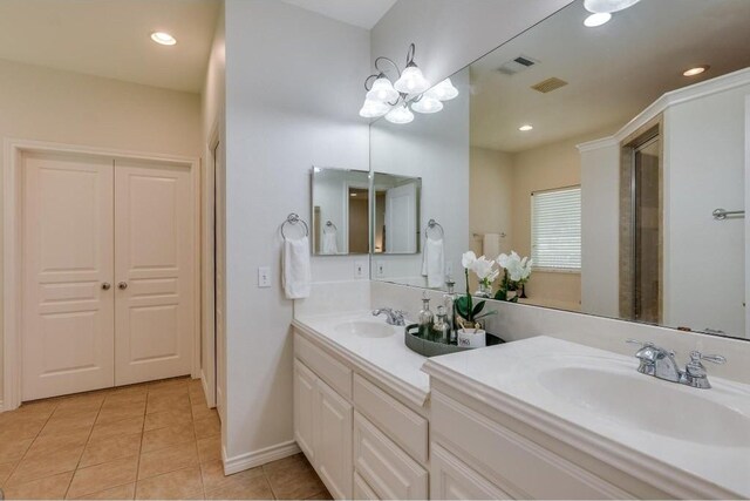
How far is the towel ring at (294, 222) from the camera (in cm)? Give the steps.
Opposite edges: (279, 228), (309, 228)
True size ≈ 17.6 cm
Size in pixels = 309 - 279 = 30 px
Focal length ≈ 360 px
Depth = focal length × true size / size in pixels = 360 × 17.6 / 30 = 211.2 cm
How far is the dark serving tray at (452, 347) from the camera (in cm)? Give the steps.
Opposite edges: (404, 330), (503, 343)
True size ≈ 38.7 cm
Size in pixels = √((503 - 404)² + (343 - 330)²) = 100 px
Depth = focal length × true size / size in pixels = 360 × 38.7 / 100 = 139.3 cm
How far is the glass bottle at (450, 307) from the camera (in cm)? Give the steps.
Opposite edges: (448, 279), (450, 343)
True size ≈ 26.5 cm
Size in pixels = √((450 - 448)² + (343 - 279)²) = 64 px
Depth = focal length × true size / size in pixels = 360 × 26.5 / 64 = 149.1 cm
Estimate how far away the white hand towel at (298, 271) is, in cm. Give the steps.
Opposite edges: (296, 238), (296, 299)
True size ≈ 35.2 cm
Size in pixels = 299 - 238 = 61 px
Depth = focal length × true size / size in pixels = 360 × 35.2 / 61 = 207.7 cm
